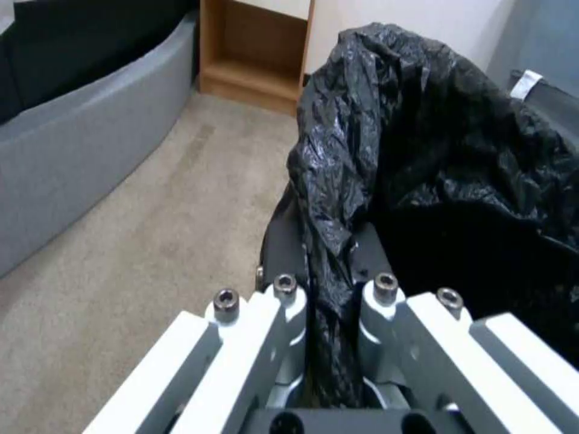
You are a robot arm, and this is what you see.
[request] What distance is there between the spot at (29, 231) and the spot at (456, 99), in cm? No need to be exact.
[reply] Somewhere around 68 cm.
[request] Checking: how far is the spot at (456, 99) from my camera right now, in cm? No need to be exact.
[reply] 15 cm or so.
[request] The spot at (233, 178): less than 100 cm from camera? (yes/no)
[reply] yes
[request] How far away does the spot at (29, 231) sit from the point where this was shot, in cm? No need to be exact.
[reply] Its depth is about 53 cm.
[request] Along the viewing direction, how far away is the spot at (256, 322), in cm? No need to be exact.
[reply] 8 cm or so.
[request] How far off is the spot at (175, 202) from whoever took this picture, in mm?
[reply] Close to 726 mm.
